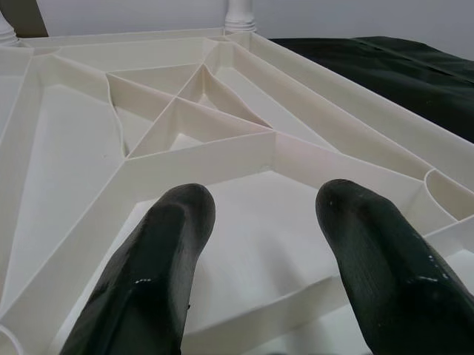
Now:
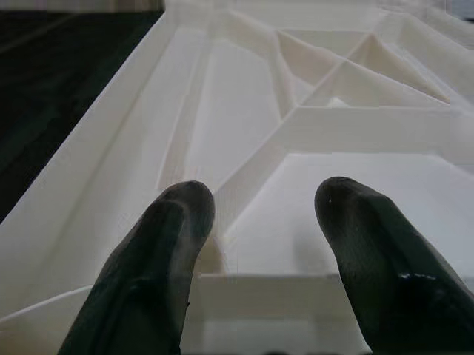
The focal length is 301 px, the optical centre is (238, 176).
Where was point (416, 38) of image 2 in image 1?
[244, 63]
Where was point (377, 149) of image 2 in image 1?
[221, 179]
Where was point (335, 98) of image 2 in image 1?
[180, 134]
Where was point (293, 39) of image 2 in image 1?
[127, 81]
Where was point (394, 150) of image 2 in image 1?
[236, 176]
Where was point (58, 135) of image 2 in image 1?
out of view
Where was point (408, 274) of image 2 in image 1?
on the gripper
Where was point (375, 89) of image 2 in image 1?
[211, 121]
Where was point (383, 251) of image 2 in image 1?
on the gripper
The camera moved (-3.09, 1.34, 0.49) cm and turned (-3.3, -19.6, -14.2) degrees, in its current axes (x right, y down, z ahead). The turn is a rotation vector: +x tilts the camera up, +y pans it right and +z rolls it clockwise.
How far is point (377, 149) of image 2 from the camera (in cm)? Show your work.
Match in image 1: (221, 179)
Lens distortion: small
Corrected for the turn = (221, 179) rotated by (3.3, 19.6, 14.2) degrees = (327, 170)
Shift in x = 327 - 377 = -50 px
Pixels from centre = 327 - 238 = 89 px
Depth = (focal length × move right - pixels from centre × move ahead) / shift = (301 × (-3.09) - 89 × 0.49) / (-50) = (-930.09 - 43.61) / (-50) = -973.7 / (-50) = 19.5 cm
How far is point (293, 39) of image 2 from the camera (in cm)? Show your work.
Match in image 1: (127, 81)
Lens distortion: small
Corrected for the turn = (127, 81) rotated by (3.3, 19.6, 14.2) degrees = (260, 56)
Shift in x = 260 - 293 = -33 px
Pixels from centre = 260 - 238 = 22 px
Depth = (focal length × move right - pixels from centre × move ahead) / shift = (301 × (-3.09) - 22 × 0.49) / (-33) = (-930.09 - 10.78) / (-33) = -940.87 / (-33) = 28.5 cm
